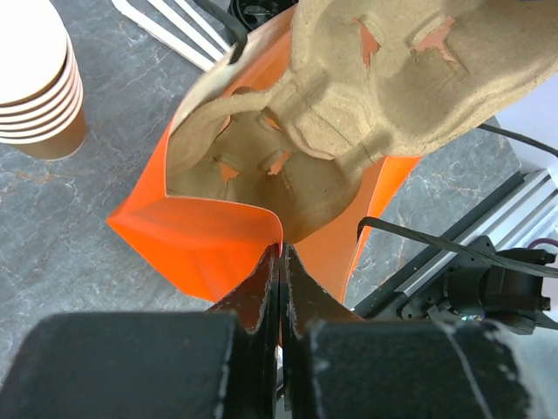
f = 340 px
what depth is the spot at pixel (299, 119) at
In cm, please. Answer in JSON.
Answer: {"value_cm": 15.4}
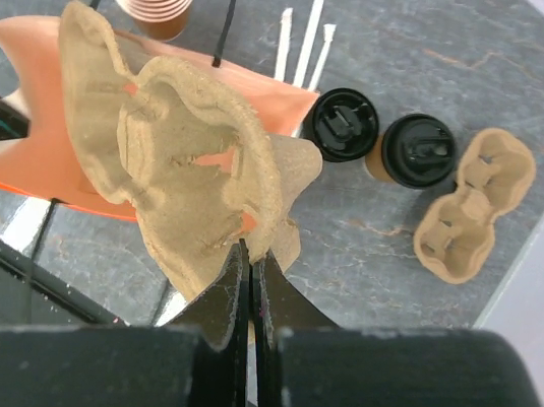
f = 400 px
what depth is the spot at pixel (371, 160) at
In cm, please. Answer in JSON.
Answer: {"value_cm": 50.7}
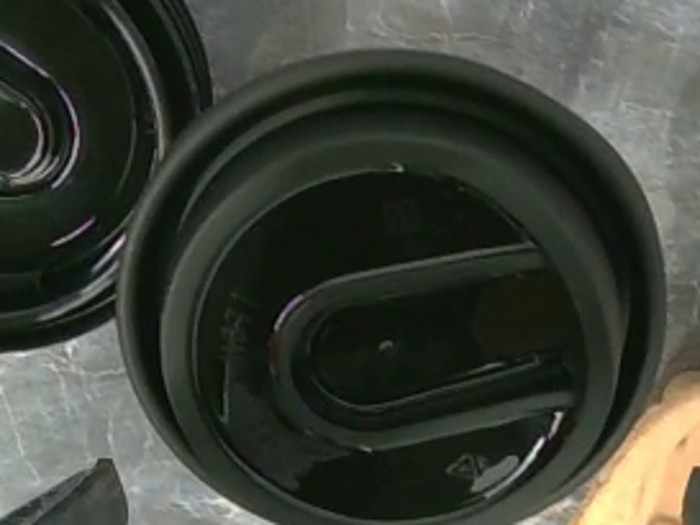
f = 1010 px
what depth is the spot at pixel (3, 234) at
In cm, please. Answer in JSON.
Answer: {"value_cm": 21.8}
